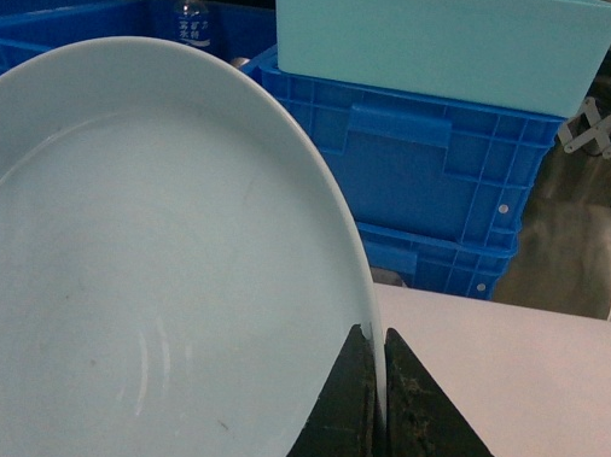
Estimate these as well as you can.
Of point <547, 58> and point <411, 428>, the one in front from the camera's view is point <411, 428>.
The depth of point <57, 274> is 6 inches.
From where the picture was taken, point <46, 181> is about 6 inches away.
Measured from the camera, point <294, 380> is 4 inches away.
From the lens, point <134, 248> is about 5 inches away.
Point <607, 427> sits 16 inches from the camera.
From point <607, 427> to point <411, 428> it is 18 inches.
